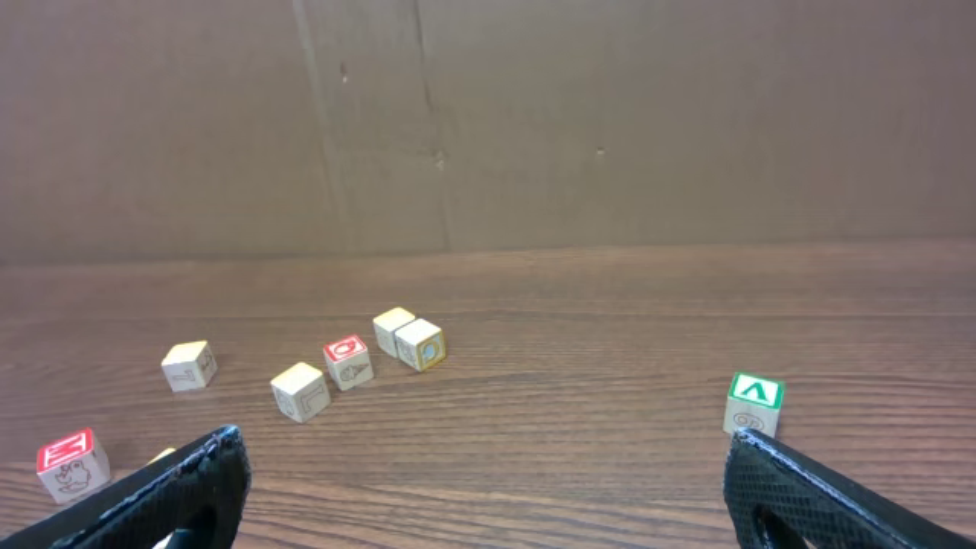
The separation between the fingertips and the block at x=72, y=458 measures 0.372 metres.
